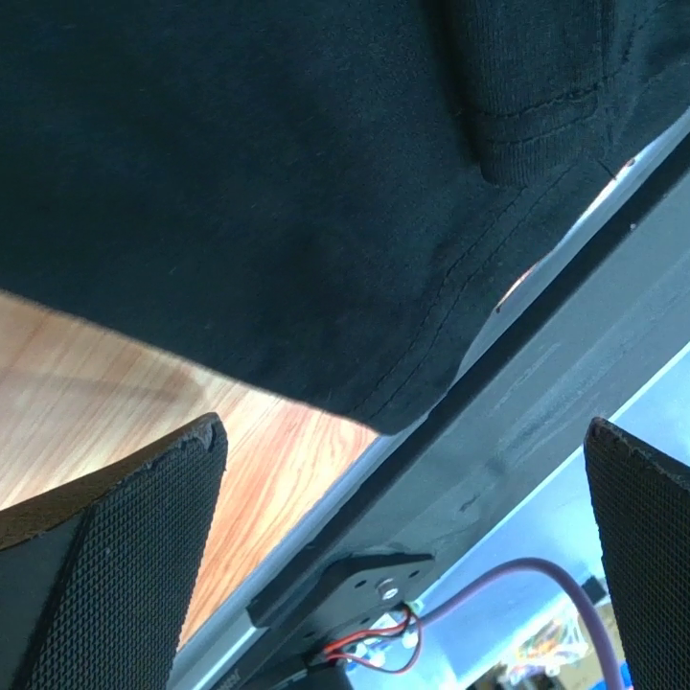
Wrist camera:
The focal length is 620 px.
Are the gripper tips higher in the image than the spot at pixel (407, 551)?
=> yes
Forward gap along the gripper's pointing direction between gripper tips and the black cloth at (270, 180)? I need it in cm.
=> 1.5 cm
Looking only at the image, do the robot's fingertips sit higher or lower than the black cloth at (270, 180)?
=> lower
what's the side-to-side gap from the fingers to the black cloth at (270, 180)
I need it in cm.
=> left: 2.4 cm
